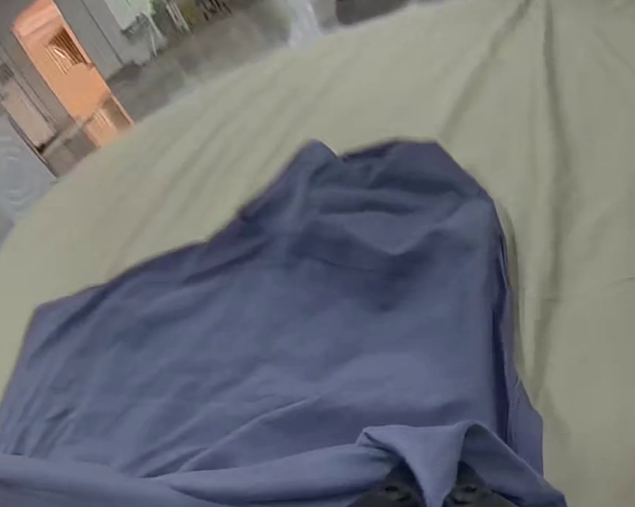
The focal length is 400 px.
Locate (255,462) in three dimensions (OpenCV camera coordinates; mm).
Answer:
(-37, 105, 190)

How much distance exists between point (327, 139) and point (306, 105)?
0.128 meters

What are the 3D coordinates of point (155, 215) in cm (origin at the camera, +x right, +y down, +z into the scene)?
(-22.2, -5.4, 53.1)

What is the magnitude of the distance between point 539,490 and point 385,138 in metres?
0.346

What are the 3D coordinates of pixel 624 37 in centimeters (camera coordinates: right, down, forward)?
(36.5, -29.8, 36.5)

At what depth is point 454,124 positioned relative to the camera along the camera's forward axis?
1.196ft

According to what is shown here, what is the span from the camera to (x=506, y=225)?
258mm

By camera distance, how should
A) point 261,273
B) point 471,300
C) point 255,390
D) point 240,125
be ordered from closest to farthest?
point 471,300, point 255,390, point 261,273, point 240,125

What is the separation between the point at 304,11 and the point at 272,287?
3969 millimetres

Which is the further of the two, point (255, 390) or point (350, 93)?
point (350, 93)

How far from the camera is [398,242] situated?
27.7 cm

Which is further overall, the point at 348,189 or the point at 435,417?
the point at 348,189

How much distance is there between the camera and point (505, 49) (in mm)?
442

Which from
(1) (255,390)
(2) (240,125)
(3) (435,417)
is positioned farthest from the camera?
(2) (240,125)

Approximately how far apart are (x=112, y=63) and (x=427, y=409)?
8.056 metres

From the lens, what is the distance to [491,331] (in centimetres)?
20.6

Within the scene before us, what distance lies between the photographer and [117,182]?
72.9 cm

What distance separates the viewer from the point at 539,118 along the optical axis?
32.0 centimetres

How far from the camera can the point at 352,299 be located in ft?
0.884

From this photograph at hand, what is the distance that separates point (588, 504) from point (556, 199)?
0.207 meters

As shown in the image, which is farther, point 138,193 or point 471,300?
point 138,193

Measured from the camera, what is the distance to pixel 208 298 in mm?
349

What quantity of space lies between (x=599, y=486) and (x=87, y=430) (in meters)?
0.404
